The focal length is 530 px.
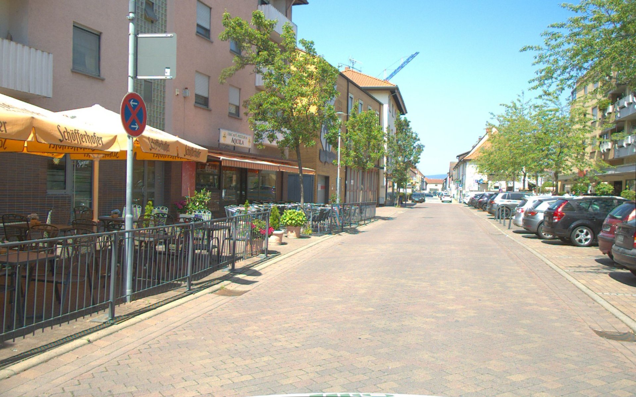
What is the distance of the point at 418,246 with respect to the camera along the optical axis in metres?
15.0

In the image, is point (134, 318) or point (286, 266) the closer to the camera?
point (134, 318)

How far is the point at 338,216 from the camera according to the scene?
22468mm

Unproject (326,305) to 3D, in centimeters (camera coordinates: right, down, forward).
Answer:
(5, 147, 748)

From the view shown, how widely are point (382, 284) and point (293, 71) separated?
980cm

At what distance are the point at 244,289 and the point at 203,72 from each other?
1560 cm

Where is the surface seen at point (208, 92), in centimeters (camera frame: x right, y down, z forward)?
(-498, -425, 2320)

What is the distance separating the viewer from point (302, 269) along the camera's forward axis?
10920mm

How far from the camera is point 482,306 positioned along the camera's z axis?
7.65m

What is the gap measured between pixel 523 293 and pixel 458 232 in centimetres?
1238

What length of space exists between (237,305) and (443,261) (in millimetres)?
6046

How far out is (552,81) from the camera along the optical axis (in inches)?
821

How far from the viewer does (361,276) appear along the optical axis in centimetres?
991

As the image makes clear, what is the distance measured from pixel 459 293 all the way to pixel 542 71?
54.3 ft

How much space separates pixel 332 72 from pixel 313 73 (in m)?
0.77

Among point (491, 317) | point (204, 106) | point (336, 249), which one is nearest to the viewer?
point (491, 317)

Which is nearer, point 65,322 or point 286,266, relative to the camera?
point 65,322

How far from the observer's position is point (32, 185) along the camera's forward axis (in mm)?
14438

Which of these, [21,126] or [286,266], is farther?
[286,266]

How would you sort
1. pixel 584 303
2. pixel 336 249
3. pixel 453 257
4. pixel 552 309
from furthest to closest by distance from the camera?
pixel 336 249 > pixel 453 257 > pixel 584 303 > pixel 552 309

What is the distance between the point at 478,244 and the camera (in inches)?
641

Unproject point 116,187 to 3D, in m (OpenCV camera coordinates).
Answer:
(-6.82, -0.24, 17.64)

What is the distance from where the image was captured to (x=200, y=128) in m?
22.5
